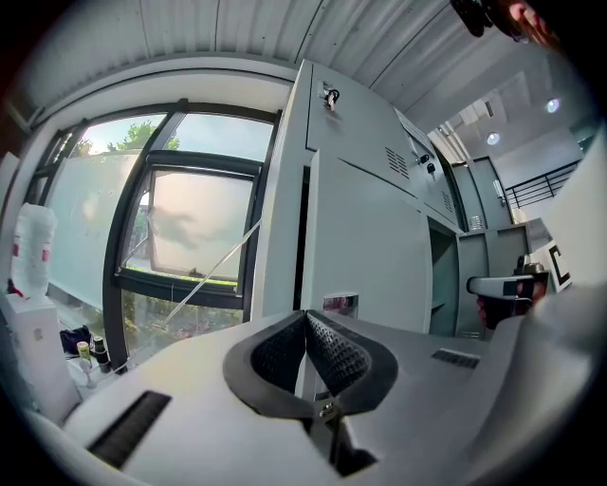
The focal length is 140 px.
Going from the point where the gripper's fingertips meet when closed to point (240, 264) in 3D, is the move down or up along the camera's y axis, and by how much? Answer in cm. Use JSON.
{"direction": "down", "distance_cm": 7.4}

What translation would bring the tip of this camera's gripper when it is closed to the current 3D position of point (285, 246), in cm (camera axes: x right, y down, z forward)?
(-2.6, -4.9, 3.1)

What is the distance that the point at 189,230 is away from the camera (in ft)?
2.773

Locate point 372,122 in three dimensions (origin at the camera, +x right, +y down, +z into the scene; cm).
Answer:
(15.9, -27.5, 25.7)

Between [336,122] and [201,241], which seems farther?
[201,241]

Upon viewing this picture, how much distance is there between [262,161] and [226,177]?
0.281m

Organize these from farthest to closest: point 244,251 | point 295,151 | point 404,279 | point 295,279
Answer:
point 244,251, point 404,279, point 295,151, point 295,279

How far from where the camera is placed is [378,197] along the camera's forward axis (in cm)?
20.1

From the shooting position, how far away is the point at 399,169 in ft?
0.822

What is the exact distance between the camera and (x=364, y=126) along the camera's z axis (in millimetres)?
239

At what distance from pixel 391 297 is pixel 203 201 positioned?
3.738ft

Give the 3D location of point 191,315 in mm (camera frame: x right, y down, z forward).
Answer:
(-1041, 687, 1039)

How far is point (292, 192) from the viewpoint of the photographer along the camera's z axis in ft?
0.504

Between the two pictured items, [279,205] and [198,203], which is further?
[198,203]

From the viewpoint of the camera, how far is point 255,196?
2.929 feet

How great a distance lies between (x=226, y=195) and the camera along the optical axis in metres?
0.915

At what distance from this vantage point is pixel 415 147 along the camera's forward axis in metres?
0.330

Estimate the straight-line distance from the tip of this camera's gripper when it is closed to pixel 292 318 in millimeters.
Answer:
21

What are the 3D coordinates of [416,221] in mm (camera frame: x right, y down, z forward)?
(221, -39, 236)

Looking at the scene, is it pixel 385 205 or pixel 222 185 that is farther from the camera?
pixel 222 185

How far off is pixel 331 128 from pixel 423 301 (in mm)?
346

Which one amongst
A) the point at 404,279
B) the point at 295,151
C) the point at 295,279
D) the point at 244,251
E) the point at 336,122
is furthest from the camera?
the point at 244,251

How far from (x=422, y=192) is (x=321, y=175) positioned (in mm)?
283

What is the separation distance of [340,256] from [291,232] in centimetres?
5.9

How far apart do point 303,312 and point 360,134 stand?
30.8 cm

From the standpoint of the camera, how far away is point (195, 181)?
33.41 inches

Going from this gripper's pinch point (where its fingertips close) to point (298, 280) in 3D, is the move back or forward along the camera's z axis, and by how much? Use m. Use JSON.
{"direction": "forward", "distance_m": 0.032}
